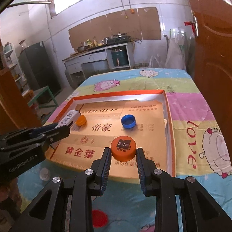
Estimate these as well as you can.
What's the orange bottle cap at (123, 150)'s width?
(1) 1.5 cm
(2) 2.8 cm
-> (2) 2.8 cm
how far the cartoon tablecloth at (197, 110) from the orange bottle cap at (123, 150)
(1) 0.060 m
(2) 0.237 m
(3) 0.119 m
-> (2) 0.237 m
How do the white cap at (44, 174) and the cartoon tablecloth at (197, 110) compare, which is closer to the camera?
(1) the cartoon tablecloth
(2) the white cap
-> (2) the white cap
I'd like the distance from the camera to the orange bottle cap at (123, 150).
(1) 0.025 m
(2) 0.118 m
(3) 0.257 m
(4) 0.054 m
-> (2) 0.118 m
